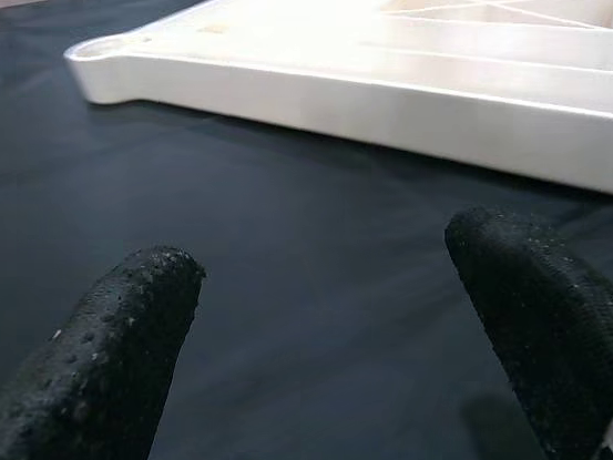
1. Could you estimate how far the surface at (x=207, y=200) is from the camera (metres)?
~0.224 metres
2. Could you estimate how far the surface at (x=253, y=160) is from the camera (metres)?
~0.248 metres
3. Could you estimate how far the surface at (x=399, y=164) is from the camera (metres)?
~0.231 metres
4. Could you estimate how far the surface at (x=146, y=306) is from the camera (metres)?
~0.076 metres
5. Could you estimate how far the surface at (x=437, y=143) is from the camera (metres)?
~0.216 metres
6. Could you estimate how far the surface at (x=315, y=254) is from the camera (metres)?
~0.190 metres
